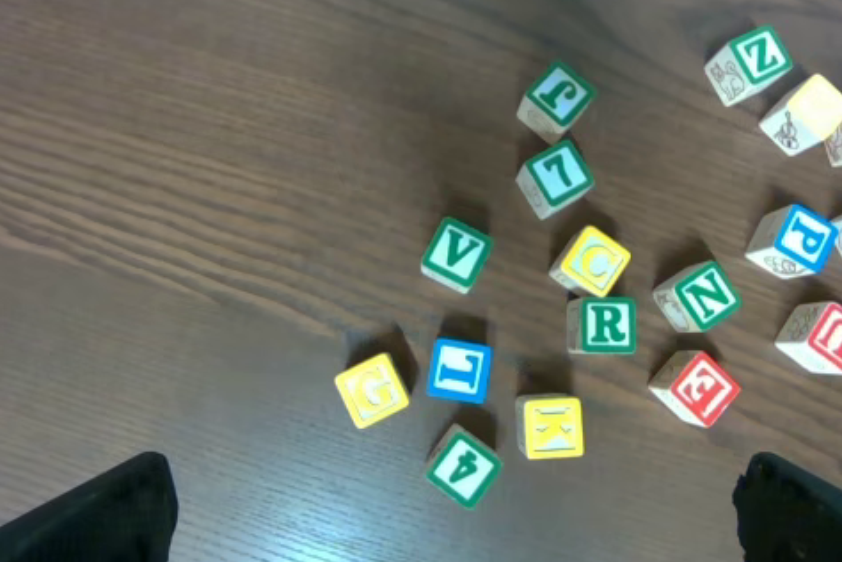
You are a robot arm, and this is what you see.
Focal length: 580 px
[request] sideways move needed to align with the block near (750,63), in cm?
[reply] 17.4 cm right
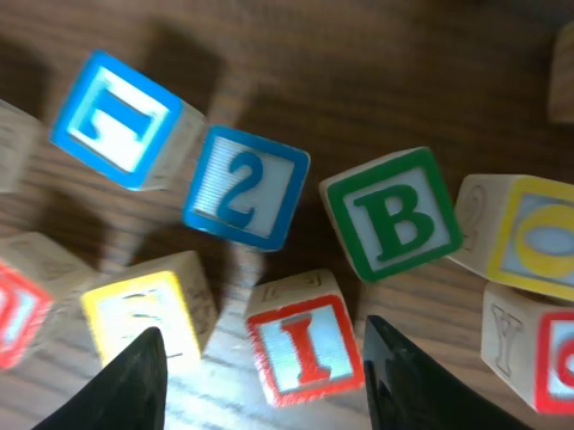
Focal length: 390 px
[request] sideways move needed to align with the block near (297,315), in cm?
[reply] 1.2 cm right
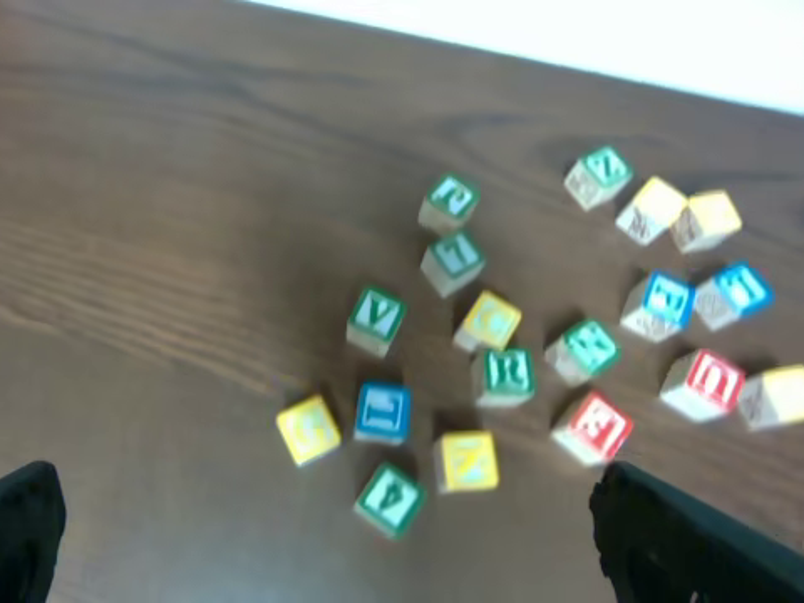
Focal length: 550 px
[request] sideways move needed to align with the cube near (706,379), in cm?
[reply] 24.1 cm right
